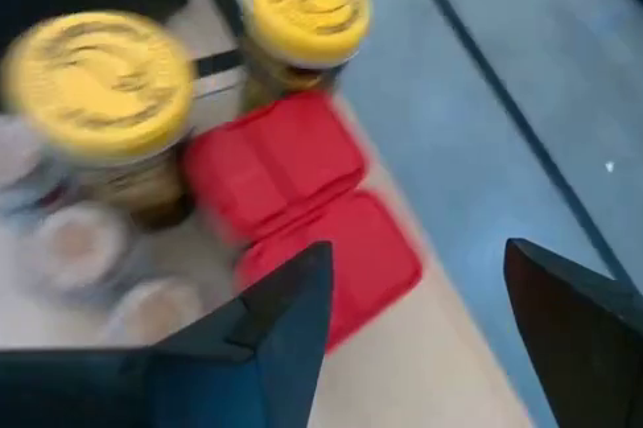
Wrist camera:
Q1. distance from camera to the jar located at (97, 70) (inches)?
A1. Approximately 5.2 inches.

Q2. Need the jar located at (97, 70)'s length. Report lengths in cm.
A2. It's 6.7 centimeters long.

